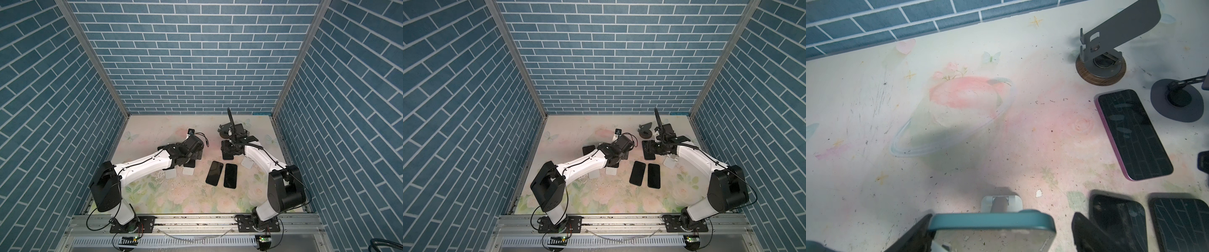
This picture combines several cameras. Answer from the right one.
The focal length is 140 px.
lateral offset of the teal-edged phone seen at (991, 222) from the gripper fingers? Reply in plain English. That's 0.5 centimetres to the left.
How far is the teal-edged phone seen at (991, 222) from me, looking through this camera? Reply in plain English. About 7.1 centimetres from the camera.
